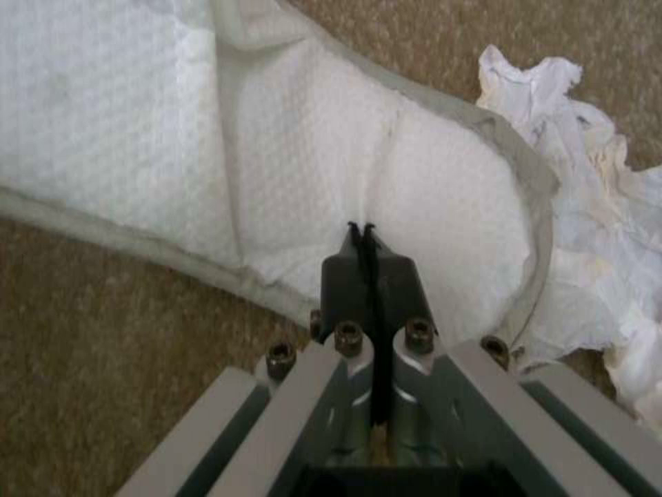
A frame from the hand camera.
The distance from the camera to the point at <252, 31> is 14 cm.
The camera sees the point at <60, 275> at a depth of 13 cm.
Seen from the camera, the point at <434, 212> lies at a depth of 13 cm.
Seen from the camera, the point at <267, 210> lies at a depth of 13 cm.
The picture puts the point at <486, 164> at a depth of 14 cm.
The point at <422, 257> has a depth from the camera of 13 cm.
The camera is separated from the point at <255, 326> by 13 cm.
